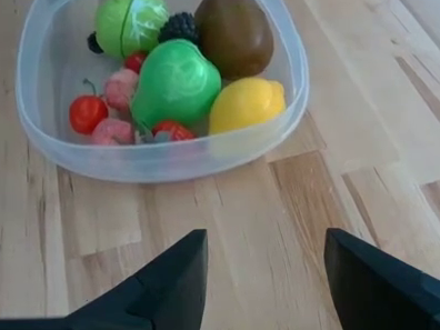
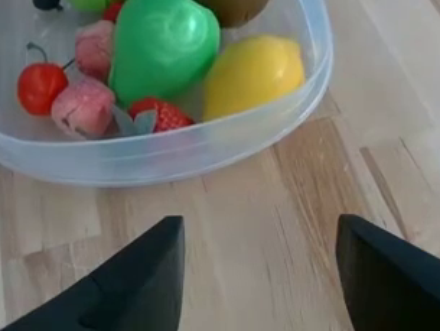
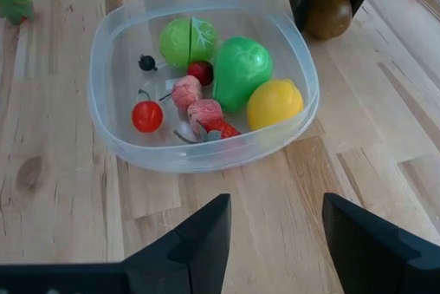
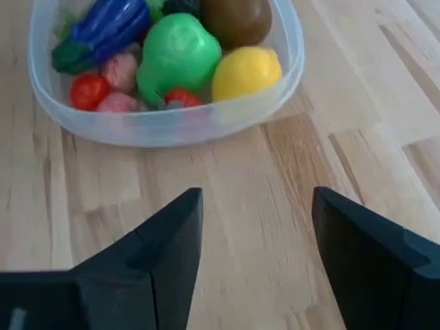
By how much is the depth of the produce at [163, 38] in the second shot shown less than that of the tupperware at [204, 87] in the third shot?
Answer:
0.043 meters.
